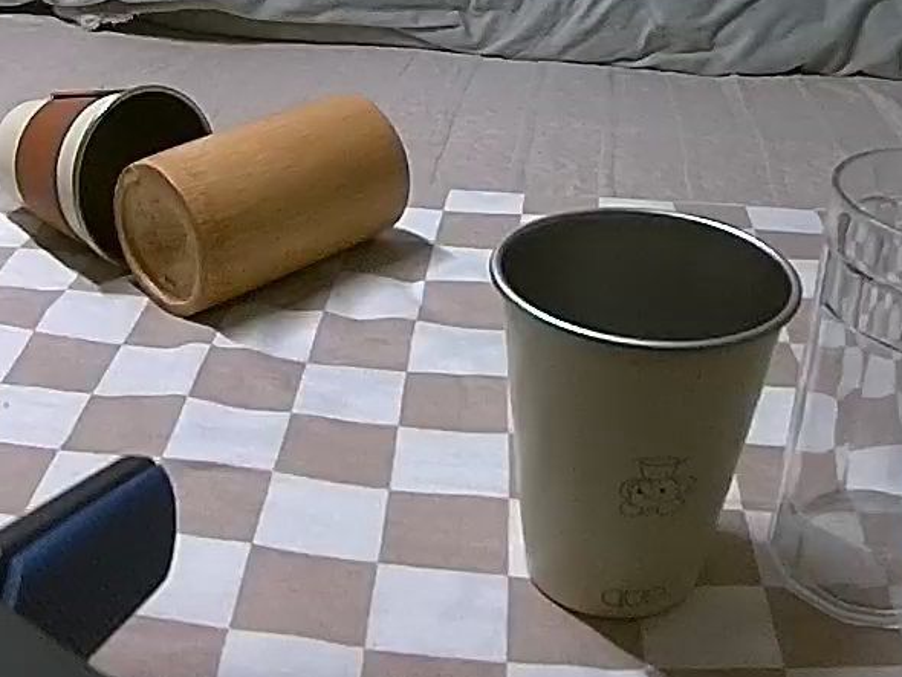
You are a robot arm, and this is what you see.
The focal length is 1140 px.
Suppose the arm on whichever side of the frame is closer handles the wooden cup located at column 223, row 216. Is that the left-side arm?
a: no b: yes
b
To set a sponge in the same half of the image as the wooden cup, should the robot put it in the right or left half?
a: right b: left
b
